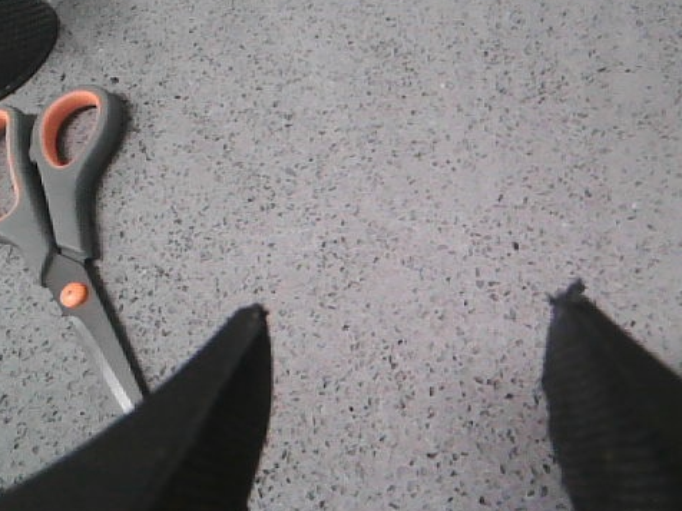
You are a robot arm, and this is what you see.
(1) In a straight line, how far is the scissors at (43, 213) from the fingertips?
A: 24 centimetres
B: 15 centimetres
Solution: A
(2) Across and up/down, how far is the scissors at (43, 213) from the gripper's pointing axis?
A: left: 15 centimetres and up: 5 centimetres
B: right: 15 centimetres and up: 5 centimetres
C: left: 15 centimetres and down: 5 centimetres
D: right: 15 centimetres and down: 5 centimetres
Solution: C
